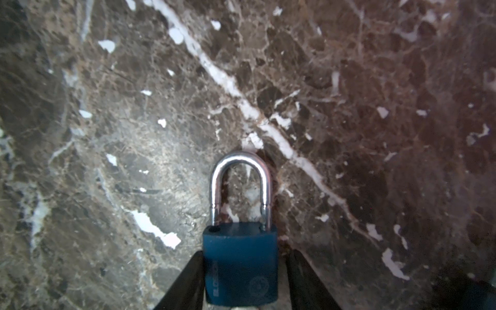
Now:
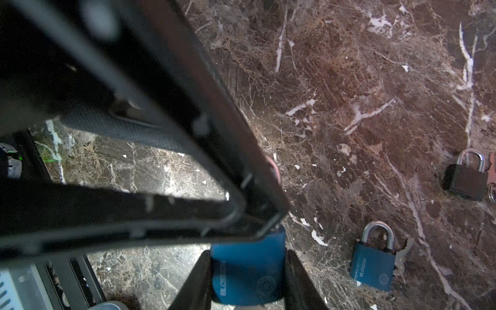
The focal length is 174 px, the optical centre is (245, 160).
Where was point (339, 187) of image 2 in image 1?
[463, 169]
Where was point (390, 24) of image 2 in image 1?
out of view
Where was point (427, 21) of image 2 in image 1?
out of view
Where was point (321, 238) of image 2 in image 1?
[399, 265]
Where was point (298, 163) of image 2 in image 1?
[386, 105]
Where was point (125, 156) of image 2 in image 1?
out of view
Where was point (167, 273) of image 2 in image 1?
[83, 299]
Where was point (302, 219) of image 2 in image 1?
[370, 226]
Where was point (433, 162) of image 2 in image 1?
out of view
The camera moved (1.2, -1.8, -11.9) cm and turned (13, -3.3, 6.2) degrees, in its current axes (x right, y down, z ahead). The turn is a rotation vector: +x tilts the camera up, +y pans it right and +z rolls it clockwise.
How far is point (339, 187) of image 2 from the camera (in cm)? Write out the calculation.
Match in image 1: (463, 169)
Lens distortion: small
Without the rotation = (463, 169) rotated by (-13, 3.3, -6.2) degrees = (498, 185)
Shift in x = 498 - 339 = 159 px
Pixels from centre = 498 - 245 = 253 px
Depth = (focal length × move right - pixels from centre × move ahead) / shift = (174 × 1.2 - 253 × (-11.9)) / 159 = (208.8 - (-3010.7)) / 159 = 3219.5 / 159 = 20.2 cm
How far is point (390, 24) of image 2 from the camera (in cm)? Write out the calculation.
Match in image 1: out of view, so can't triangulate
Depth ≈ 22.0 cm
